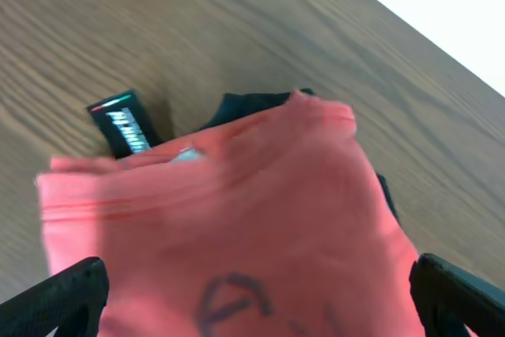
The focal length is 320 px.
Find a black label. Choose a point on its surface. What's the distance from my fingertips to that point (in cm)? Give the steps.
Where the fingertips would meet: pixel (257, 273), depth ≈ 9.5 cm
Black label: pixel (124, 127), depth ≈ 24.2 cm
Forward = object depth - fingertip depth = 24.2 - 9.5 = 14.7 cm
Right of the fingertips ≈ -10.2 cm
Down from the fingertips ≈ -5.7 cm
Straight-line distance = sqrt(forward^2 + right^2 + down^2) = sqrt(14.7^2 + (-10.2)^2 + (-5.7)^2) = 18.8 cm
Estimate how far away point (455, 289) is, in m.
0.076
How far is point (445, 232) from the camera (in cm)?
28.8
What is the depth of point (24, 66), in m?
0.242
